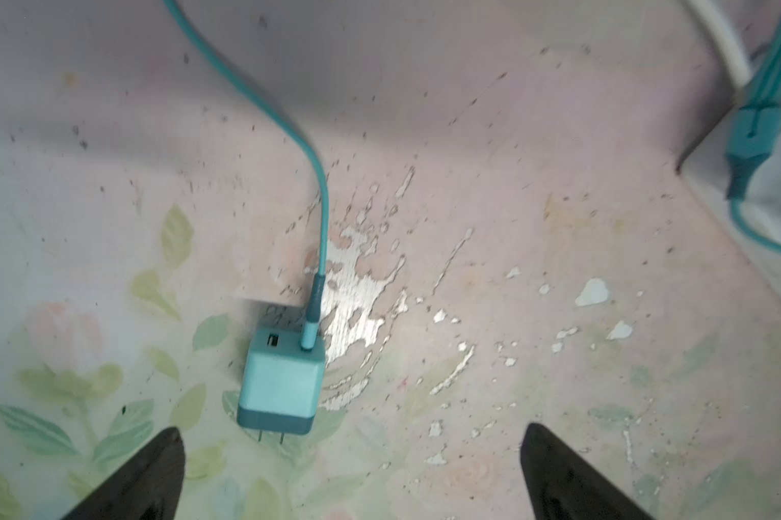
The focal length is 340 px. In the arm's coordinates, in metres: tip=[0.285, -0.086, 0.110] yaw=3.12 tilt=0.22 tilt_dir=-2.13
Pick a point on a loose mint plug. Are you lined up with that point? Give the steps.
Loose mint plug: pixel (280, 384)
Going straight down, the gripper lands at: (332, 283)
Error right in the image ≈ -0.028 m
Error up in the image ≈ -0.039 m
Image right, in the arm's axes = (cos(yaw), sin(yaw)) = (cos(3.12), sin(3.12)) = (-1.000, 0.022)
Image up, in the arm's axes = (-sin(yaw), cos(yaw)) = (-0.022, -1.000)
Move = error right × image right + error up × image up = -0.028 × (-1.000, 0.022) + (-0.039) × (-0.022, -1.000) = (0.029, 0.038) m
Target = tip + move = (0.285, -0.086) + (0.029, 0.038) = (0.314, -0.048) m
Length of the move = √(0.029² + 0.038²) = 0.048 m
Lined up (within 0.02 m)? 0.048 ≥ 0.02, so no
